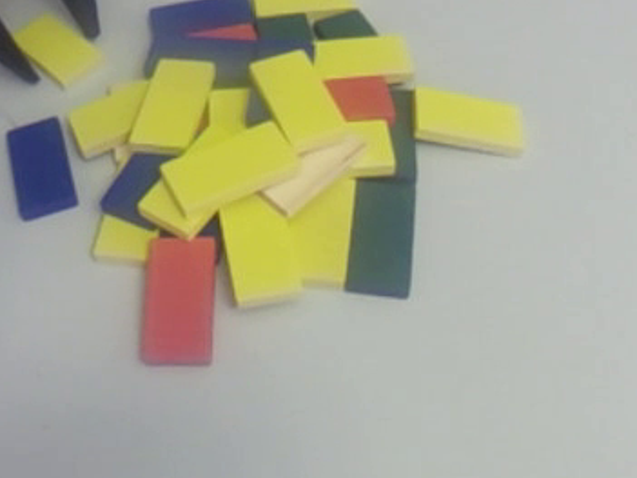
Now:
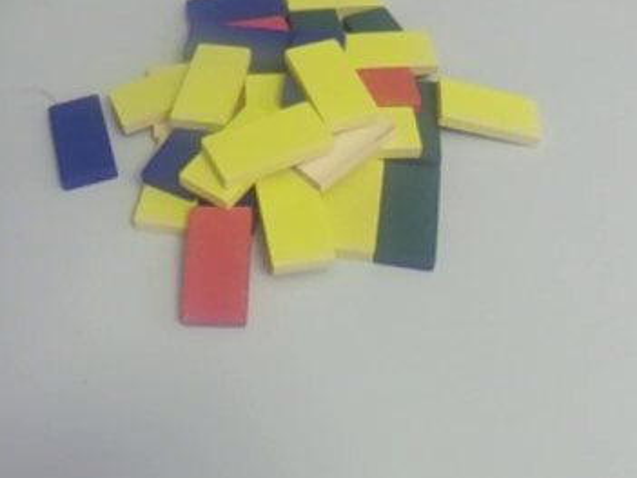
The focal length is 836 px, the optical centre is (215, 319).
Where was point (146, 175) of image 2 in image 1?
[106, 203]
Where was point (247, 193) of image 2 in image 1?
[210, 222]
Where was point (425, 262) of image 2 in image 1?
[400, 288]
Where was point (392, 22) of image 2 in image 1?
[366, 26]
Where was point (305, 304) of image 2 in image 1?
[274, 336]
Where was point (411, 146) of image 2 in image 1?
[384, 163]
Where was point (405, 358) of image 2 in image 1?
[378, 395]
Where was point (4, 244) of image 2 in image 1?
out of view
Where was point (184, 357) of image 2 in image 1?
[151, 393]
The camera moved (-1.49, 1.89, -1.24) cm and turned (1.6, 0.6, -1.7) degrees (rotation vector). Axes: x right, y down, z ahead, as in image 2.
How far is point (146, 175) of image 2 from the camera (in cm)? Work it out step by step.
In image 1: (106, 203)
Lens distortion: small
Corrected for the turn = (106, 203) rotated by (-1.6, -0.6, 1.7) degrees = (101, 223)
Disparity in y = 223 - 175 = 48 px
Pixels from centre = 223 - 319 = -96 px
Depth = (focal length · move down - pixels from centre · move ahead) / disparity = (836 · 1.89 - (-96) · (-1.24)) / 48 = (1580.04 - 119.04) / 48 = 1461 / 48 = 30.4 cm
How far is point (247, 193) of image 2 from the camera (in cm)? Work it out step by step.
In image 1: (210, 222)
Lens distortion: small
Corrected for the turn = (210, 222) rotated by (-1.6, -0.6, 1.7) degrees = (204, 245)
Disparity in y = 245 - 193 = 52 px
Pixels from centre = 245 - 319 = -74 px
Depth = (focal length · move down - pixels from centre · move ahead) / disparity = (836 · 1.89 - (-74) · (-1.24)) / 52 = (1580.04 - 91.76) / 52 = 1488.28 / 52 = 28.6 cm
